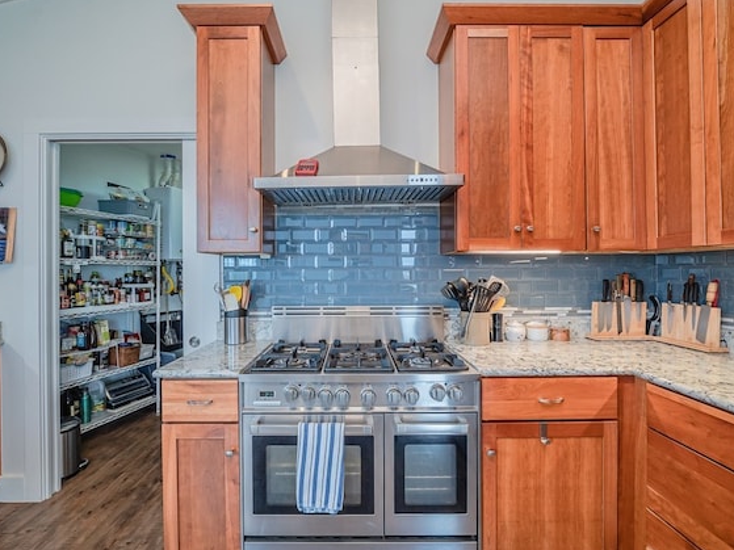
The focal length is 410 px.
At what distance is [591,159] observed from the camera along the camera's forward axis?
6.47 ft

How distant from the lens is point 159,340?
4.28 metres

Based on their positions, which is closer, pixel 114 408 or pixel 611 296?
pixel 611 296

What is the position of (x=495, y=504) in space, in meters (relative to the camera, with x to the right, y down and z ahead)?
(0.51, 0.90, 1.62)

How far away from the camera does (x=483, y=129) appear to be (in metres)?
1.98

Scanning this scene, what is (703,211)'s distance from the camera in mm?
1614

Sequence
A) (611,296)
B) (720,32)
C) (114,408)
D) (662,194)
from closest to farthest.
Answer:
1. (720,32)
2. (662,194)
3. (611,296)
4. (114,408)

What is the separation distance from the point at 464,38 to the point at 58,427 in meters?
3.18

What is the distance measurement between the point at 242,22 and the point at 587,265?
2.20 meters

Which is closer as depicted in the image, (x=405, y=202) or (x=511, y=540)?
(x=511, y=540)

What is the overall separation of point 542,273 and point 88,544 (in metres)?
2.77

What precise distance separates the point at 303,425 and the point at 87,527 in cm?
159

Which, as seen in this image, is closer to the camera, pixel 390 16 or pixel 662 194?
pixel 662 194

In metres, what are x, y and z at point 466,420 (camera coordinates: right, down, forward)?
(0.40, 0.58, 1.63)

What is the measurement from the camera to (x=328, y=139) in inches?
93.4

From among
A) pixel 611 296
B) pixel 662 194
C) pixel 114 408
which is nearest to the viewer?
pixel 662 194

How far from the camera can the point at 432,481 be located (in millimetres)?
1644

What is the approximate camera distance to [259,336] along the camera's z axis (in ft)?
7.59

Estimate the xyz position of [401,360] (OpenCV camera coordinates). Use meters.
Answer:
(0.15, 0.38, 1.82)

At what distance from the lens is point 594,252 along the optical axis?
2.04m

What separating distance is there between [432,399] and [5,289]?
8.44ft

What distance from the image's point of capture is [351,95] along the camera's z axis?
7.16 feet

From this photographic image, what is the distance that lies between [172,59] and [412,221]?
5.49 ft
